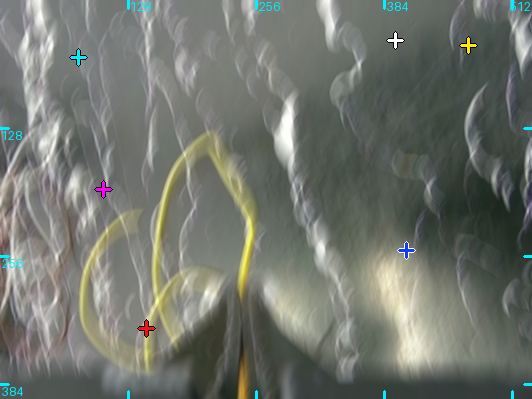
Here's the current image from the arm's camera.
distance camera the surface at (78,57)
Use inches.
Approximately 12.8 inches
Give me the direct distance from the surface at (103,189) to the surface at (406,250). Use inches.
Approximately 8.4 inches
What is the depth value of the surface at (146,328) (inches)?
Approximately 11.5 inches
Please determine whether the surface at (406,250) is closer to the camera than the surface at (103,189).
Yes
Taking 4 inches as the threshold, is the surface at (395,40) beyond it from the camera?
Yes
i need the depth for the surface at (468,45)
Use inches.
Approximately 6.8 inches
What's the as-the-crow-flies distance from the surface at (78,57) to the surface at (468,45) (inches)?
Approximately 10.3 inches
